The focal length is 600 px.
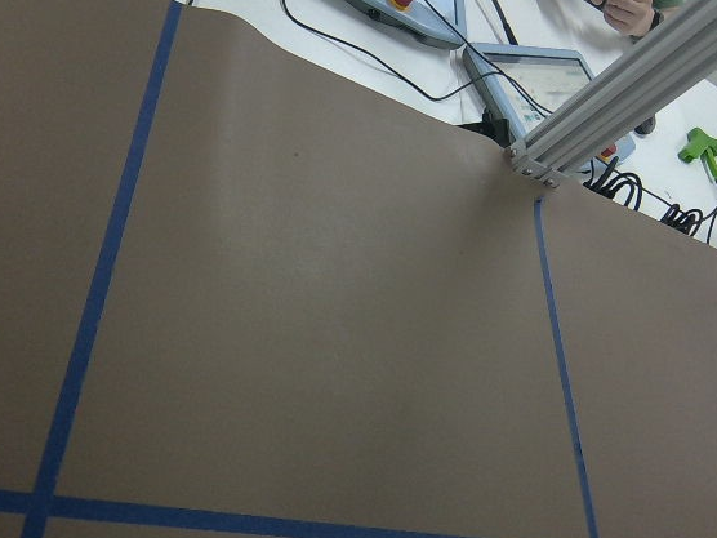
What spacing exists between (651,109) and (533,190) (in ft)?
0.453

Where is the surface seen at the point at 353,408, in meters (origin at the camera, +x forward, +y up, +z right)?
(0.415, -0.096, -0.003)

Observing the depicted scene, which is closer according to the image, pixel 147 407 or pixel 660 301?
pixel 147 407

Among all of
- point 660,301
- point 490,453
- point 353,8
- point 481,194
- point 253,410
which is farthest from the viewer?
point 353,8

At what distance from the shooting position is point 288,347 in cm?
40.9

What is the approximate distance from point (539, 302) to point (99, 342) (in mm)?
392

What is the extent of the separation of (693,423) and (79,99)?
0.632m

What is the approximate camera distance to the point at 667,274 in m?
0.720

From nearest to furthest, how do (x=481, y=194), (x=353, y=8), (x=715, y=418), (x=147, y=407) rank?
(x=147, y=407)
(x=481, y=194)
(x=715, y=418)
(x=353, y=8)

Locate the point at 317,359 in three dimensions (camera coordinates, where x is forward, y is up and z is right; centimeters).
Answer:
(41.7, -6.3, -2.8)

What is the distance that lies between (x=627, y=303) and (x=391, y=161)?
0.308 m

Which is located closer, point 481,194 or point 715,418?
point 481,194

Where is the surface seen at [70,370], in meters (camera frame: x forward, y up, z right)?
(0.332, -0.056, -0.160)

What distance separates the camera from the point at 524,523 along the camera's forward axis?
0.447 m

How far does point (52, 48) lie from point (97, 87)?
0.040 meters

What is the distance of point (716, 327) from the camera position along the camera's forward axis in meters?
0.724

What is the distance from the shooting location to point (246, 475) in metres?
0.357

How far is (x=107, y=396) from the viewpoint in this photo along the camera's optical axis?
0.336m

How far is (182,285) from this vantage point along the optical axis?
0.389 m

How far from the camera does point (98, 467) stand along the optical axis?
12.55 inches

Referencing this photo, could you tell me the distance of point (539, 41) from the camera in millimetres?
1059

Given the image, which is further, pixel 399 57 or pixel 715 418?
pixel 399 57

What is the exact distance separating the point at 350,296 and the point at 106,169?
0.193 metres
